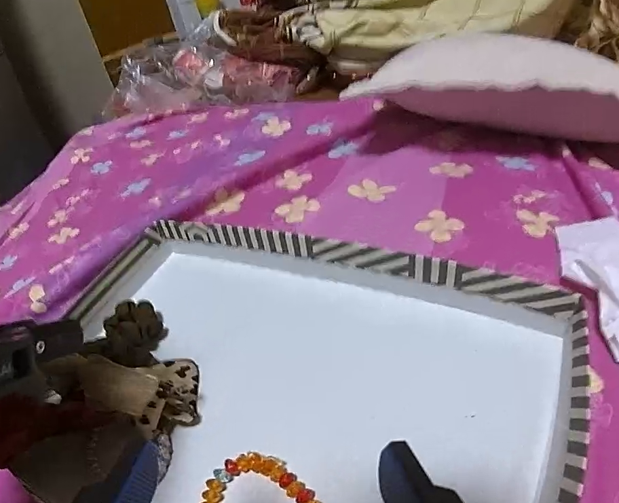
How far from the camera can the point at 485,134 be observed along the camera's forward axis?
46.8cm

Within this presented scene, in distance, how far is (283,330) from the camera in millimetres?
264

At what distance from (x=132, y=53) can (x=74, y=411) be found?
787mm

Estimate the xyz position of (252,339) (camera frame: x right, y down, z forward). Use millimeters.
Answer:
(-37, 57, 262)

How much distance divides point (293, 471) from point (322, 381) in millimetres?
57

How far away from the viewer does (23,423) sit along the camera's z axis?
186 millimetres

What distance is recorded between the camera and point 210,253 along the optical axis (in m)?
0.336

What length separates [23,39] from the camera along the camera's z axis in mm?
1235

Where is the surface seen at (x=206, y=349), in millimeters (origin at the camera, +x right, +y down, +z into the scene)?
(-67, 64, 261)

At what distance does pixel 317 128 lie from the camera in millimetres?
547

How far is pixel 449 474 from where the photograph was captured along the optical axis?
173mm

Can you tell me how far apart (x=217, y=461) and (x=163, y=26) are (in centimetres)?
127.5

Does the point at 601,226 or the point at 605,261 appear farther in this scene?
the point at 601,226

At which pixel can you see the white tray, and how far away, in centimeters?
[351, 350], 24.3 centimeters

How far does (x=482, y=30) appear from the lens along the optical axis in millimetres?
613

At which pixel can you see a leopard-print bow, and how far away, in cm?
(175, 384), 21.7 cm

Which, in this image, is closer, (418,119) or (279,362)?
(279,362)

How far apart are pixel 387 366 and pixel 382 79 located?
0.969ft

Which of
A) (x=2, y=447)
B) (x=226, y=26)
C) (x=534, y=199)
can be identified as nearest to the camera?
(x=2, y=447)

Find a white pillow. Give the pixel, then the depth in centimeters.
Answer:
(521, 92), 35.4 centimeters
